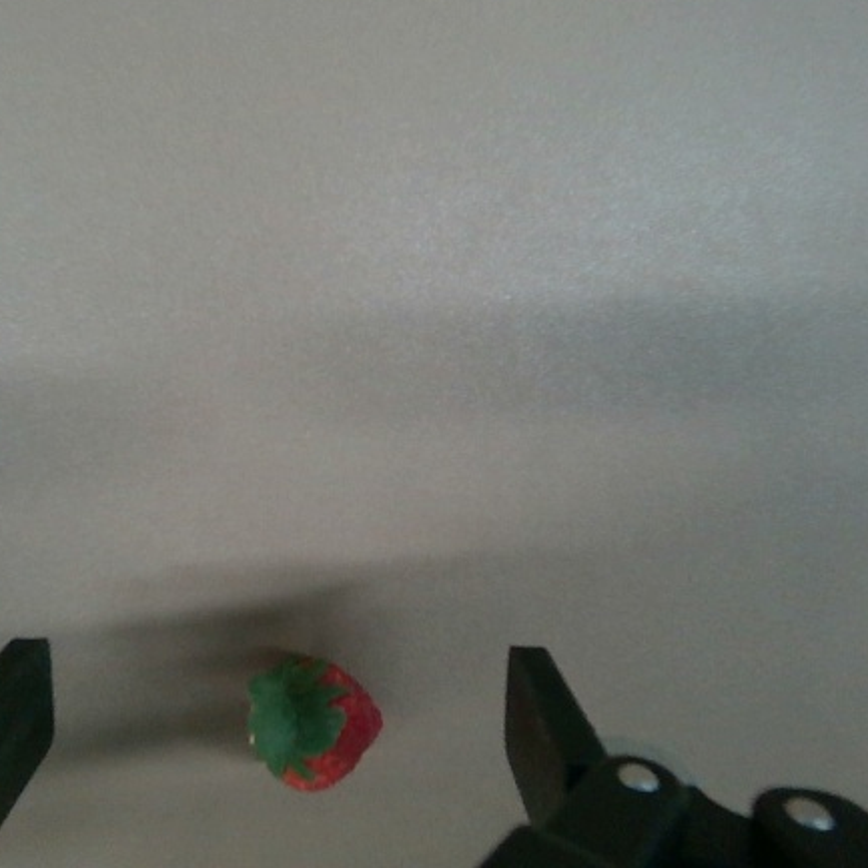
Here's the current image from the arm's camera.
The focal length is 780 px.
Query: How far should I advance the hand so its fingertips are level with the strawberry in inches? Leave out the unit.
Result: 0.7
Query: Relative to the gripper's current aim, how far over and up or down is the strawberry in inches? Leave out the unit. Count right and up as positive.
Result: 0.3, -0.6
